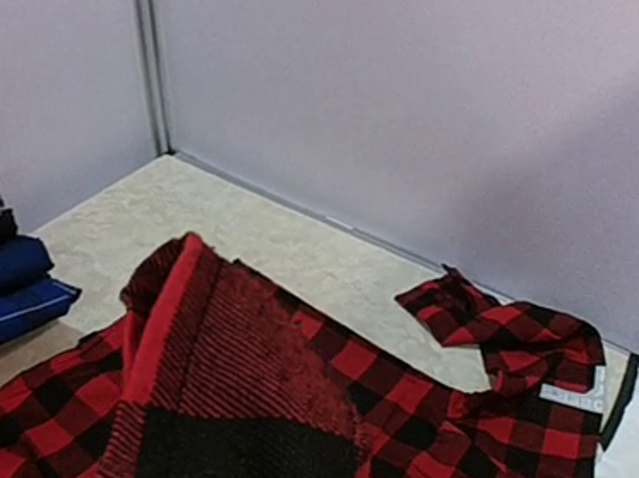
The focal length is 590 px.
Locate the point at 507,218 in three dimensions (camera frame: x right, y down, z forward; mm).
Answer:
(233, -23, 698)

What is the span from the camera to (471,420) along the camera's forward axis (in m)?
0.583

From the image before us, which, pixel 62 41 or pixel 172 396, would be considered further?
pixel 62 41

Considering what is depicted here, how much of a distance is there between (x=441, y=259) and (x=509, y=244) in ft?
0.373

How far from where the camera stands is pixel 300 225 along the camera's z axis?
0.859 metres

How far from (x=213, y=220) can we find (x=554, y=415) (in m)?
0.549

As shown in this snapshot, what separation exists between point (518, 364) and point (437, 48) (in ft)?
1.221

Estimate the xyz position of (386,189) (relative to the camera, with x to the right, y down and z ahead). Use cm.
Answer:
(9.2, -6.8, 79.6)

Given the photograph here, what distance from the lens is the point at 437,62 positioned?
25.60 inches

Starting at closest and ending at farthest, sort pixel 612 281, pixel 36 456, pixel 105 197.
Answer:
pixel 36 456
pixel 612 281
pixel 105 197

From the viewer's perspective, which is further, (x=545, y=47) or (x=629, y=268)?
(x=629, y=268)

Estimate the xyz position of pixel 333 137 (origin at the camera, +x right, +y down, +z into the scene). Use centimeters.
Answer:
(2.0, -14.1, 80.8)

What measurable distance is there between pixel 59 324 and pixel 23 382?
0.374 feet

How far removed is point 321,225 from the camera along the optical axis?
85.9 cm

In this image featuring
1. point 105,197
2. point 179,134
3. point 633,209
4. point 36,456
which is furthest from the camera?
point 179,134

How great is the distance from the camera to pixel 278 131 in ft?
2.841

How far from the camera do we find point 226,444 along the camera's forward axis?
8.4 centimetres

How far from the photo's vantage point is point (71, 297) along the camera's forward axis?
622mm

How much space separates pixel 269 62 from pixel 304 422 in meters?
0.773

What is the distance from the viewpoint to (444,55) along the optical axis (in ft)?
2.095

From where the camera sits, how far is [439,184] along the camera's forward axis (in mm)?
736

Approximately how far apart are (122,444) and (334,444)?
34 millimetres

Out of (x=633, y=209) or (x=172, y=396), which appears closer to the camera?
(x=172, y=396)
